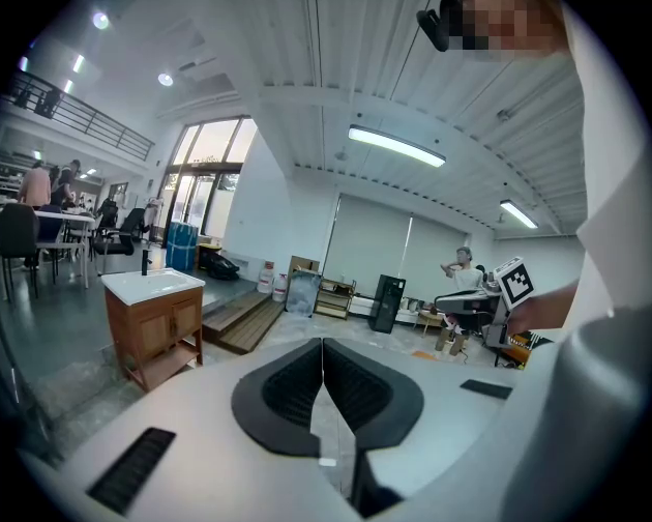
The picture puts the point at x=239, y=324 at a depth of 1.68 m.
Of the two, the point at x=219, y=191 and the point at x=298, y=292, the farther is the point at x=219, y=191.
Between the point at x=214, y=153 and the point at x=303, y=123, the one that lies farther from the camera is the point at x=214, y=153.
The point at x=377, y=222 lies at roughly 3.36 m from the camera.
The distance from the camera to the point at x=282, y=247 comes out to 3.20 m.
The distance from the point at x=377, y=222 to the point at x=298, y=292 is 2.26 m.
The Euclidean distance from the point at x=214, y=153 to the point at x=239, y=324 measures 4.81 m.
